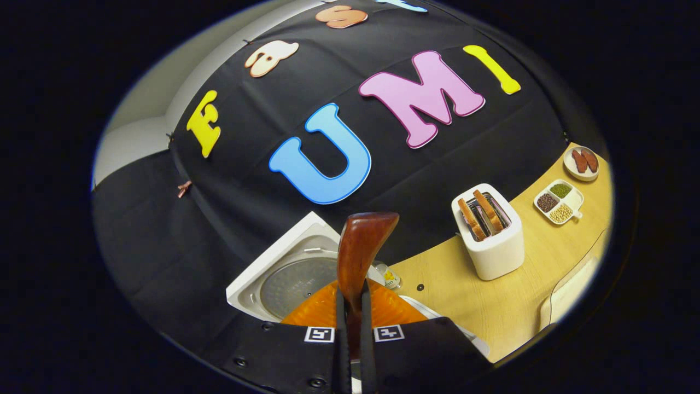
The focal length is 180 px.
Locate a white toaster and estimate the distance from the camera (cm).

(490, 235), 25.2 centimetres

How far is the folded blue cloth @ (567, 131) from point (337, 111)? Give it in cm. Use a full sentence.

I can't spot any folded blue cloth.

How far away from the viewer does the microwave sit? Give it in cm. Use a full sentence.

This photo doesn't show any microwave.

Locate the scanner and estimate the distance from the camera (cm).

No scanner in view, so I can't say.

